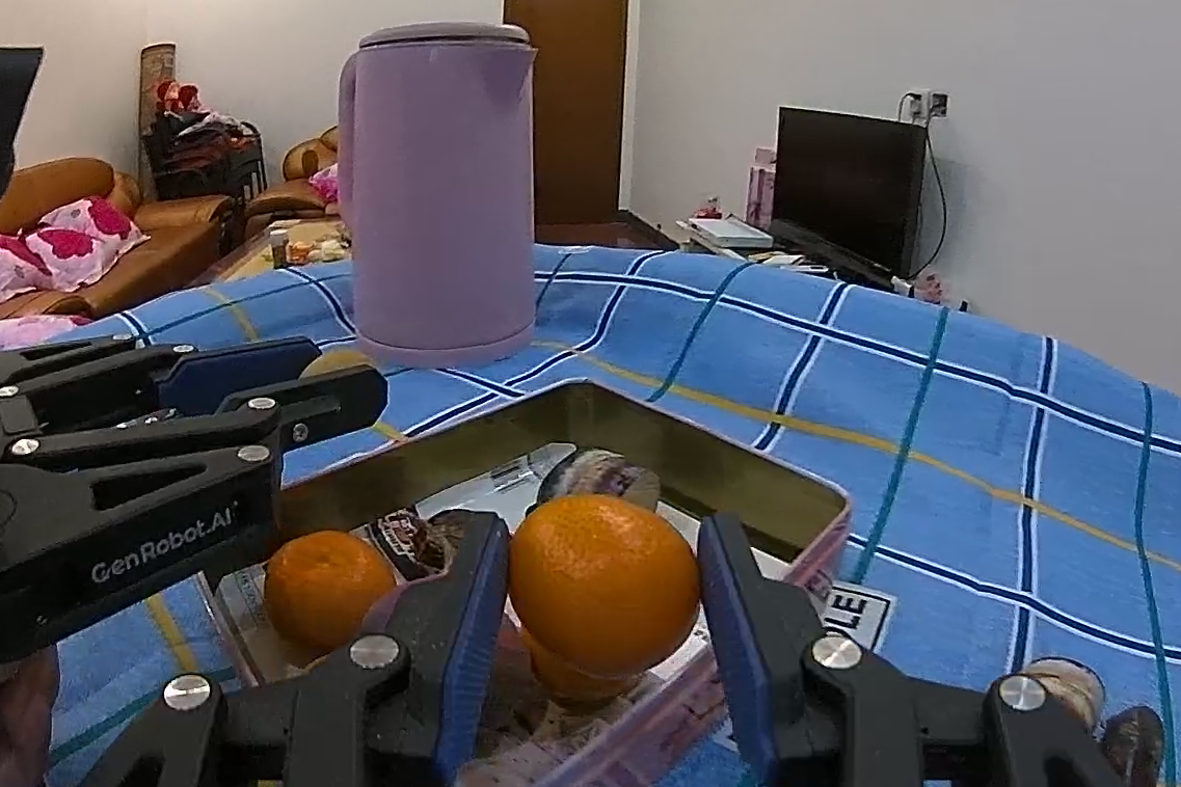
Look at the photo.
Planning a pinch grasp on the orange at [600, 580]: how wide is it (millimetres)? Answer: 35 millimetres
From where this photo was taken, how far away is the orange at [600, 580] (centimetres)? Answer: 10.8 centimetres
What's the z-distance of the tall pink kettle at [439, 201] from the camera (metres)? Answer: 0.385 metres
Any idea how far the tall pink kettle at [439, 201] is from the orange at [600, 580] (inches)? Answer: 12.9 inches
